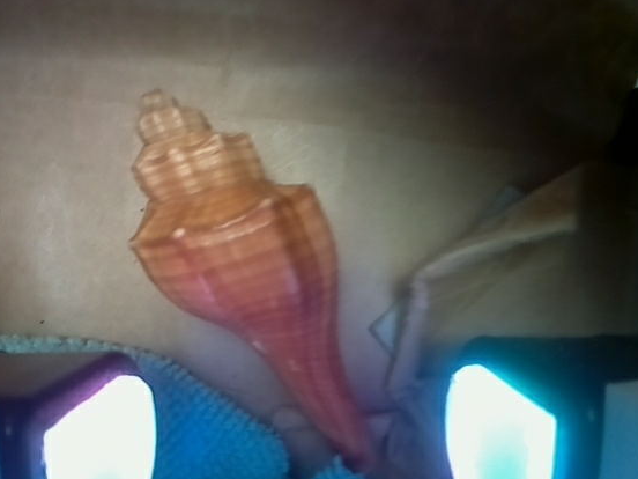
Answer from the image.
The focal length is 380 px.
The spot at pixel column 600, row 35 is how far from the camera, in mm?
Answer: 95
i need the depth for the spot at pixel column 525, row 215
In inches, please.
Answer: 3.7
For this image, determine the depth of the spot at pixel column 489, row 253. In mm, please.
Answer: 95
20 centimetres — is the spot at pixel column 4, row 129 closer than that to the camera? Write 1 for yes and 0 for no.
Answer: 1
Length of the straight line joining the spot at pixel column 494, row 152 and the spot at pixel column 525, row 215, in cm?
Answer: 1.9
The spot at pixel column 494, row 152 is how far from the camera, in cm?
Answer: 10.1
